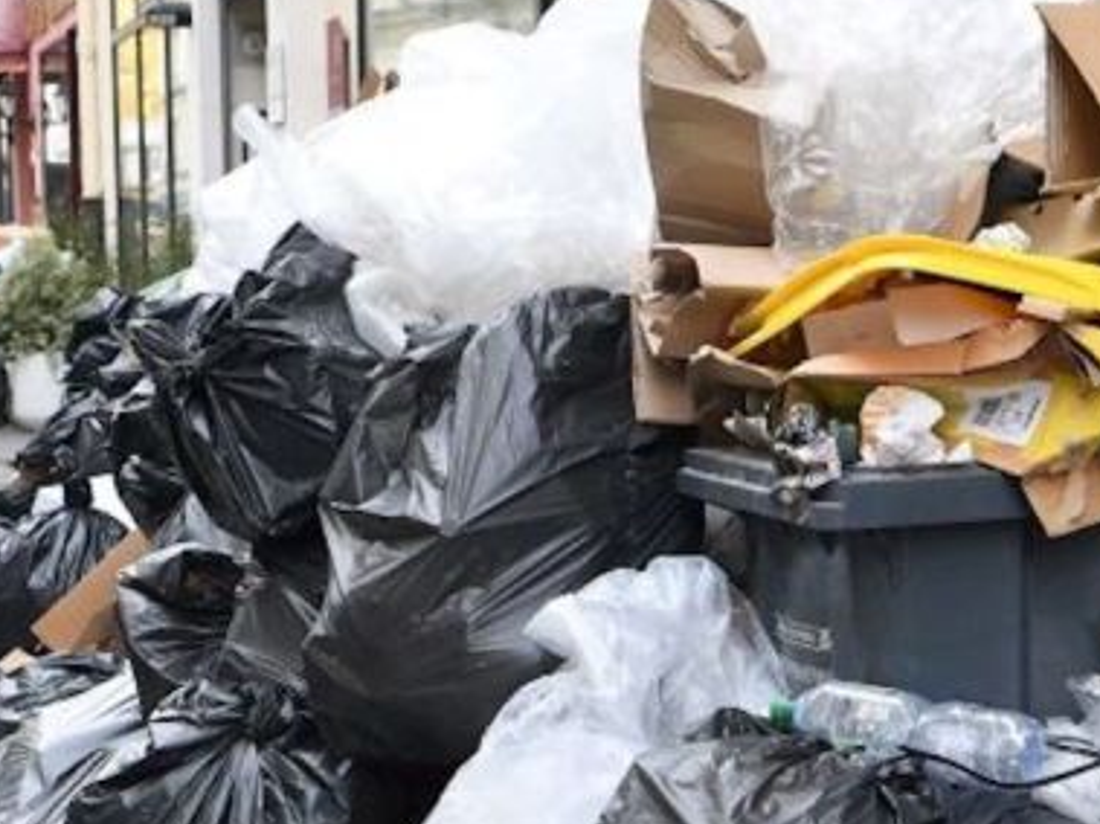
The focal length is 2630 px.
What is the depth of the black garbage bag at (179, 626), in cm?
492.2
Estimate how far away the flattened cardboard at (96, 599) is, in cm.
578.5
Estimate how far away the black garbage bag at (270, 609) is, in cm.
441.4
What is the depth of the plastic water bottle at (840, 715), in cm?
335.4
